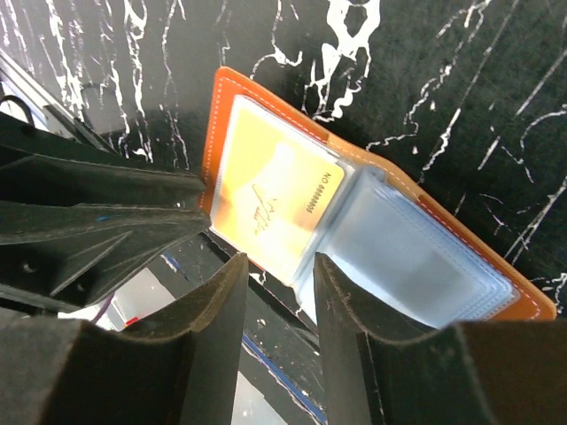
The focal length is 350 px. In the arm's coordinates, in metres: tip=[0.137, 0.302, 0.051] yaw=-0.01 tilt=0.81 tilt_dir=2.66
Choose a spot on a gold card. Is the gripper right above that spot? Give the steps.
Gold card: pixel (278, 181)
Spot straight below the gripper: (315, 239)
Gap right in the image ~ -0.019 m
Gap up in the image ~ 0.025 m
Image right, in the arm's axes = (cos(yaw), sin(yaw)) = (cos(-0.01), sin(-0.01)) = (1.000, -0.010)
Image up, in the arm's axes = (-sin(yaw), cos(yaw)) = (0.010, 1.000)
Move = gap right * image right + gap up * image up = -0.019 * (1.000, -0.010) + 0.025 * (0.010, 1.000) = (-0.019, 0.025) m
Goal = tip + move = (0.137, 0.302) + (-0.019, 0.025) = (0.118, 0.327) m
Length of the move = sqrt((-0.019)**2 + 0.025**2) = 0.031 m
Lined up (within 0.02 m)? 0.031 >= 0.02, so no
